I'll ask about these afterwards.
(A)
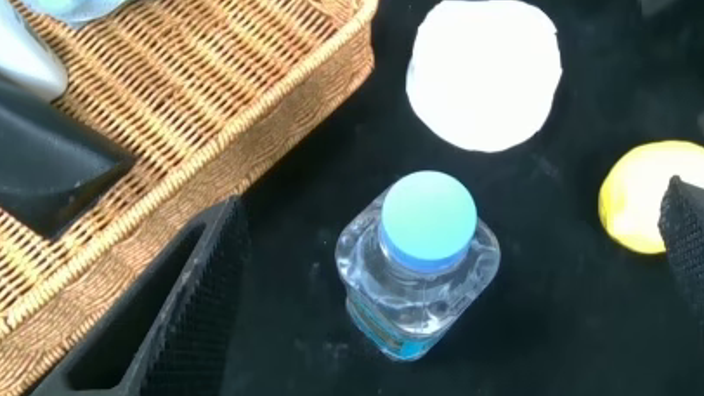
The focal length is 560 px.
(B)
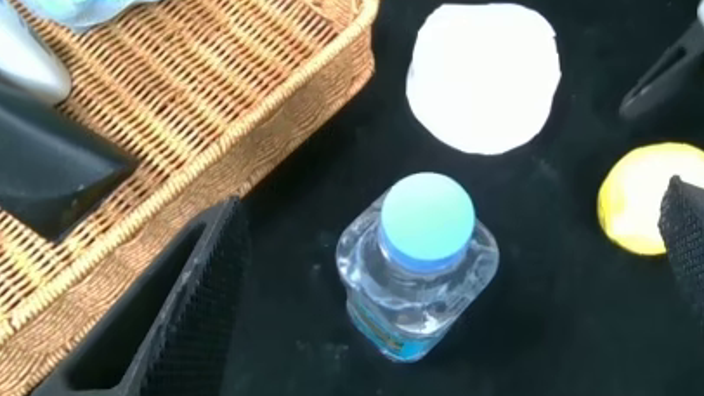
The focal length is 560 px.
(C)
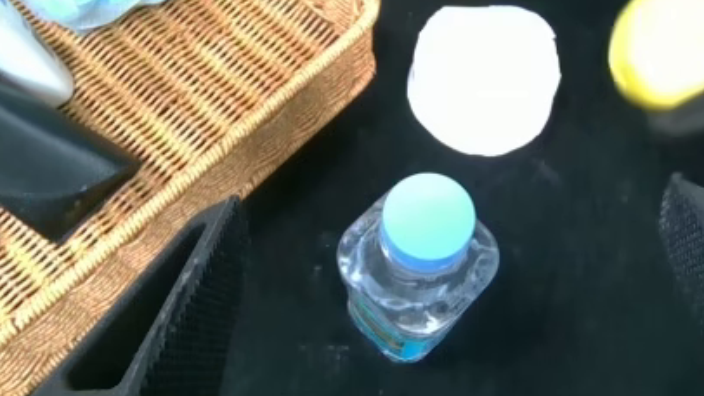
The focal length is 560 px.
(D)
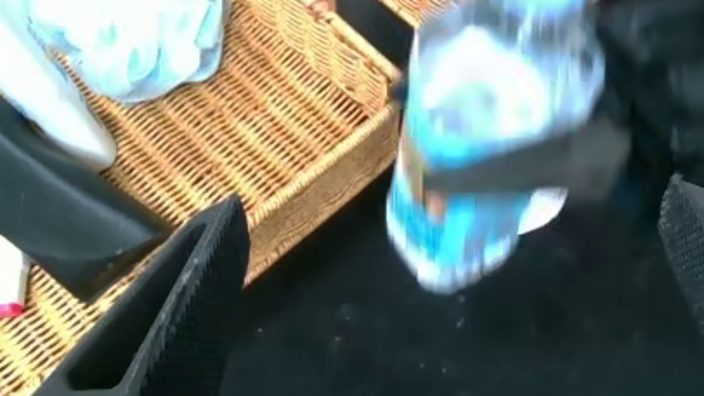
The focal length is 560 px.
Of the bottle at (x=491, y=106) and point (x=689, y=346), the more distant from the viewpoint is point (x=689, y=346).
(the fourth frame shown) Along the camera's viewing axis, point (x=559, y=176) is 20 centimetres out.
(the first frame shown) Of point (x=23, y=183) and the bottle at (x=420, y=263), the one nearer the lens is the bottle at (x=420, y=263).
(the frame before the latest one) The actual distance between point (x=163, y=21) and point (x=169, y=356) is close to 36 centimetres.
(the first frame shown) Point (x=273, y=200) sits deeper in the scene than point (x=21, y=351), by 7 centimetres.
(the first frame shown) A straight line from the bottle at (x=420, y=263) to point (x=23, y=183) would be 23 centimetres long.
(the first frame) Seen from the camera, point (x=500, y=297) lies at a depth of 33 centimetres.
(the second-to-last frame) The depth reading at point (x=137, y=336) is 9 centimetres.
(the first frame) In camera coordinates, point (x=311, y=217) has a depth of 36 centimetres.
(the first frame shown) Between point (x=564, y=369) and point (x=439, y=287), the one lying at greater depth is point (x=564, y=369).
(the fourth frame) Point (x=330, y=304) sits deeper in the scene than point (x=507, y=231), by 12 centimetres.
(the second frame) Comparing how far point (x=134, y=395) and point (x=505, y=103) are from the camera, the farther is point (x=505, y=103).
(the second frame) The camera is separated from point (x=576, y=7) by 41 centimetres.
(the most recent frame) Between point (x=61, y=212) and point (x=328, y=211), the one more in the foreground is point (x=61, y=212).
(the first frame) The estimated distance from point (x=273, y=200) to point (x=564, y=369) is 21 centimetres.
